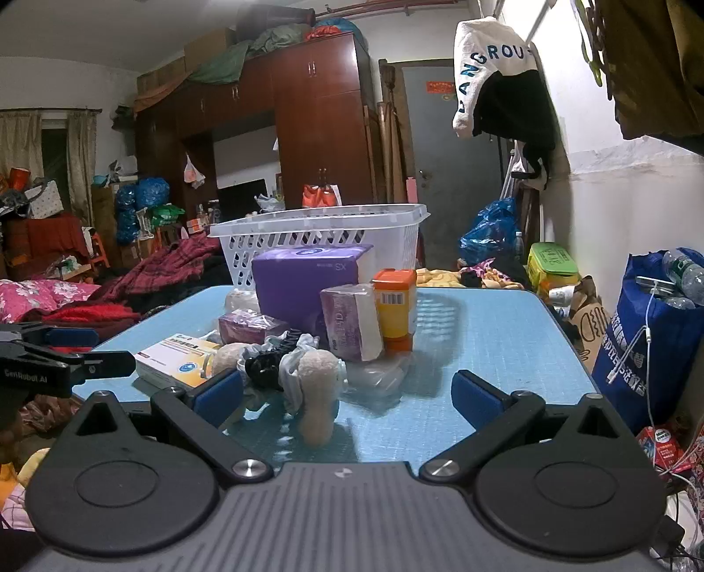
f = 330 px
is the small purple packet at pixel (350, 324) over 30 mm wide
yep
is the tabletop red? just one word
no
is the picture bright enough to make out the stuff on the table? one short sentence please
Yes, the room is lit well enough to see the items on the table clearly.
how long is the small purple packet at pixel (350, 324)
63 mm.
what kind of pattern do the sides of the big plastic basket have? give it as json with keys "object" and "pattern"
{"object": "plastic basket", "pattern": "rows of small holes"}
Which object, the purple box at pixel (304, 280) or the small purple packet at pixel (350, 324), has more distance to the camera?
The purple box is the more distant one.
